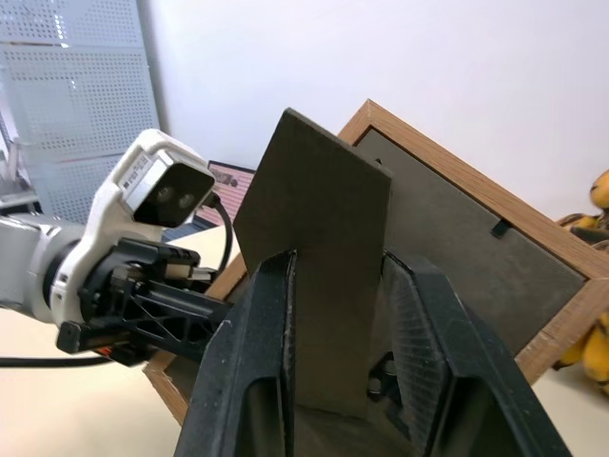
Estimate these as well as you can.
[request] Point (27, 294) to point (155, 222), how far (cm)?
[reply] 8.3 centimeters.
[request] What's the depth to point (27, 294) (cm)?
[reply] 20.2 centimeters.
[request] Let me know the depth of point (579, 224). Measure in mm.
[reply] 383 millimeters.
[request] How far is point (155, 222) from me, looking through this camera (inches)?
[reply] 7.9 inches.
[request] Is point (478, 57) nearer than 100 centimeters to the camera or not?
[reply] Yes.
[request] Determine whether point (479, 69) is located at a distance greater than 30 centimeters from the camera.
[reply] Yes.
